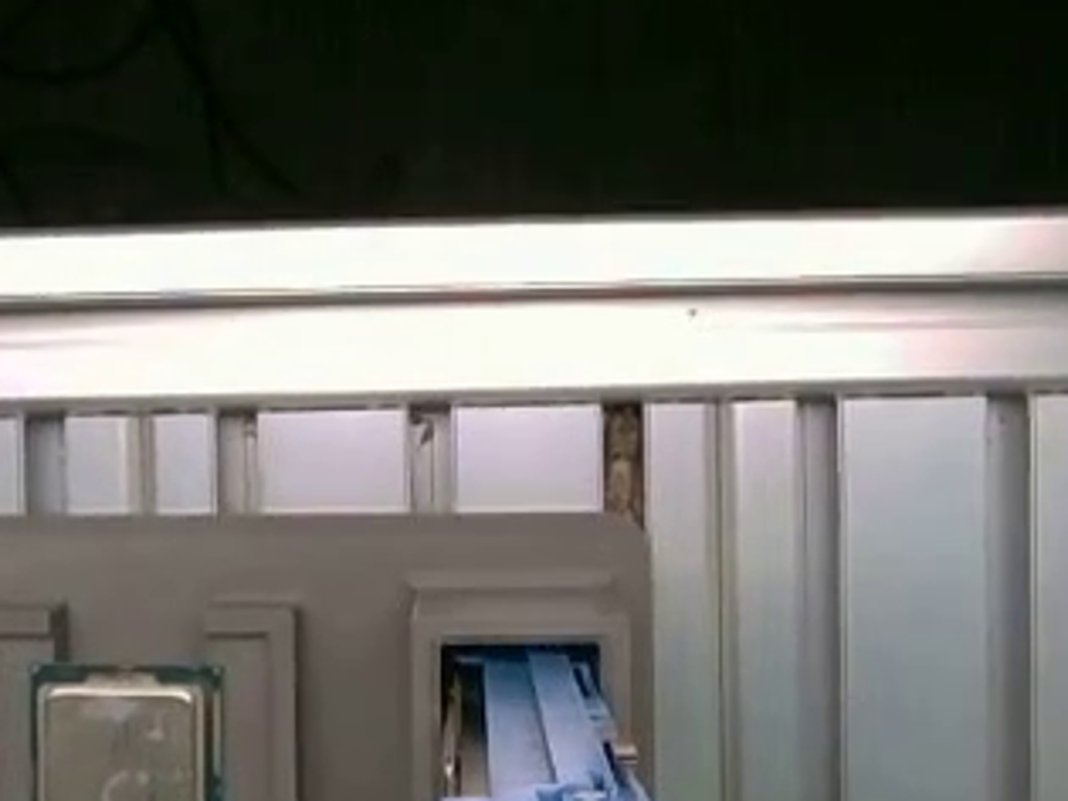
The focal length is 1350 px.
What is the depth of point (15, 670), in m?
0.262
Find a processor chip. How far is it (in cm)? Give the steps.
Position in the image: (123, 731)
Edges: (35, 760), (215, 760)
Size in the image = 215 − 35 = 180 px
Real size ≈ 3.5 cm
Distance from the camera = focal length × real size ÷ size in the image = 1350 × 3.5 ÷ 180 = 26.2 cm
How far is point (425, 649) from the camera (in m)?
0.248
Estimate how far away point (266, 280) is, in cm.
27.7
